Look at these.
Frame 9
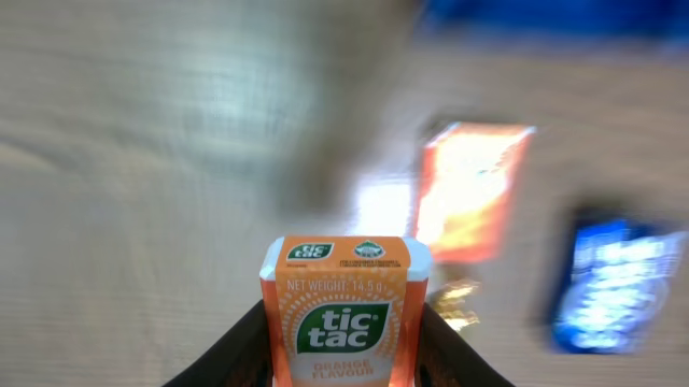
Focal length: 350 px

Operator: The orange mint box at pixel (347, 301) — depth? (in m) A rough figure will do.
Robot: 0.07
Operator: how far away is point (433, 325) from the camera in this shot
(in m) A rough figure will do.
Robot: 0.07
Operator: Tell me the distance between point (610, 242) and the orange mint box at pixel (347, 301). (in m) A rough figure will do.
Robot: 0.19
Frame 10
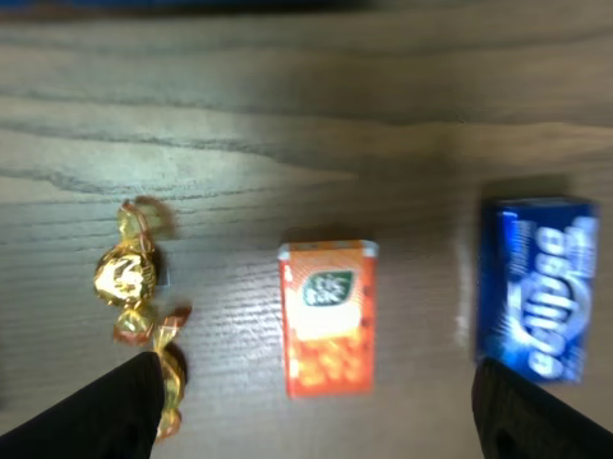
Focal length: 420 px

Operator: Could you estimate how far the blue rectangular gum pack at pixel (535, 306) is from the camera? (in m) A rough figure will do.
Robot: 0.16
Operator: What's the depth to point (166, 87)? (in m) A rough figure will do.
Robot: 0.15
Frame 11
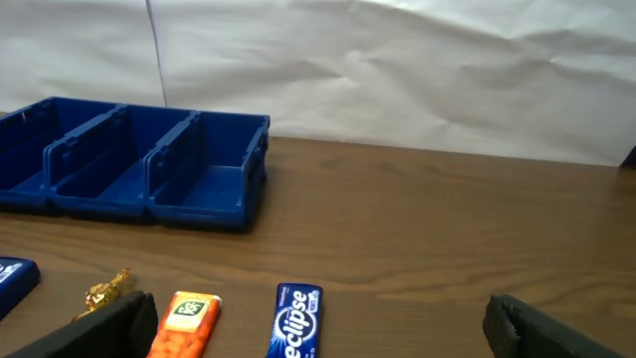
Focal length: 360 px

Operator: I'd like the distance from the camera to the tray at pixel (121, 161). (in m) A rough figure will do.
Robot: 0.46
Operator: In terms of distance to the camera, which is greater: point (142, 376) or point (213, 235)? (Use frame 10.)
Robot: point (213, 235)
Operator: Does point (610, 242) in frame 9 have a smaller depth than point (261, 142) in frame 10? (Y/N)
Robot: N
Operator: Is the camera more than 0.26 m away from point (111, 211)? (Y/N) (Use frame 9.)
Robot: N
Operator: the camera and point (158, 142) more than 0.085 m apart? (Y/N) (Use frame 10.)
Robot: Y
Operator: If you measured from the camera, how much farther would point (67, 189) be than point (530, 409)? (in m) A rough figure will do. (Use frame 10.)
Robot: 0.09
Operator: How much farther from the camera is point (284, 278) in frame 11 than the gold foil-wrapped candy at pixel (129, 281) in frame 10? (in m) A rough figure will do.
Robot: 0.18
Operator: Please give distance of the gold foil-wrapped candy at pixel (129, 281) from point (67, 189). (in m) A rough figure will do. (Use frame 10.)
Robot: 0.04
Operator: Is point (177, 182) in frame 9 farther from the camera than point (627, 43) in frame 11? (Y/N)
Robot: N
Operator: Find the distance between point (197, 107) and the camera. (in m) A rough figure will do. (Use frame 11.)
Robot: 0.59
